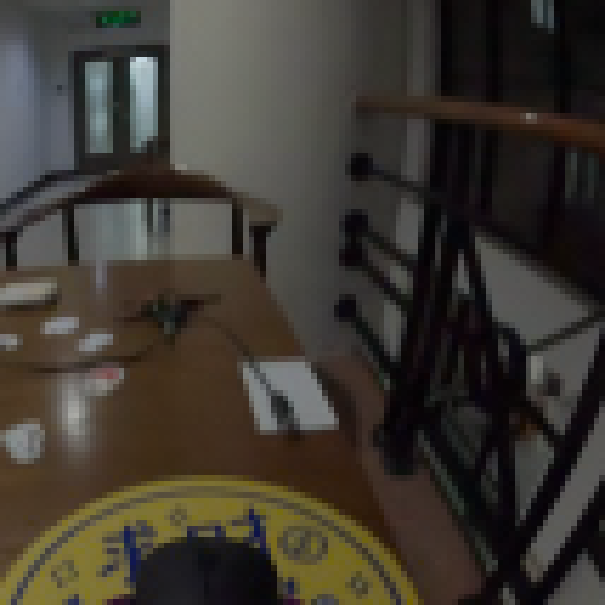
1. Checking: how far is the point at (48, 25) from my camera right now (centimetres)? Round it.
561 cm.
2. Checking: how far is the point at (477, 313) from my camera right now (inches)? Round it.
36 in.
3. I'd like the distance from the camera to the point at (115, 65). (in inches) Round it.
244 in.
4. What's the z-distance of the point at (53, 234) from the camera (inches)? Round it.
153 in.
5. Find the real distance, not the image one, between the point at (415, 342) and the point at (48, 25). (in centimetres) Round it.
714 cm.
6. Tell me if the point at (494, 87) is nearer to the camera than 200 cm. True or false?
False.
